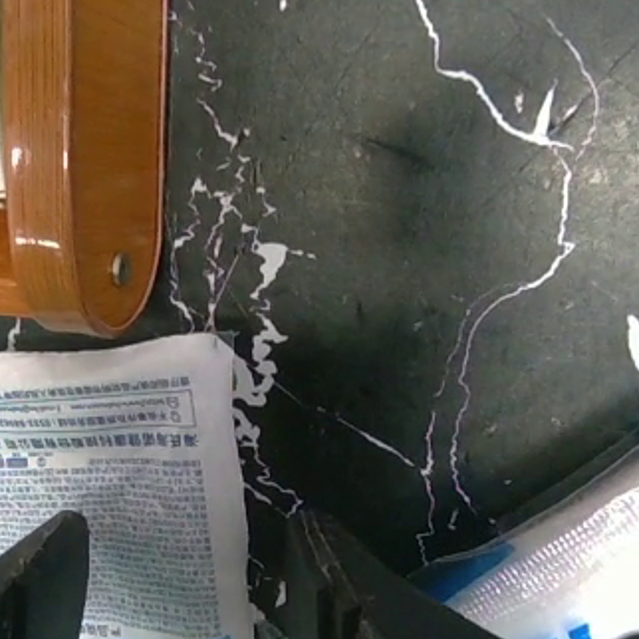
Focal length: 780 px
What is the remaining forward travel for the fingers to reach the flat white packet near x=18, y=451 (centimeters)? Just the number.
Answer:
1.2
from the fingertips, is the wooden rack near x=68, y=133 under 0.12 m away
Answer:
Yes.
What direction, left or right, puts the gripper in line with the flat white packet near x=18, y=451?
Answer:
left
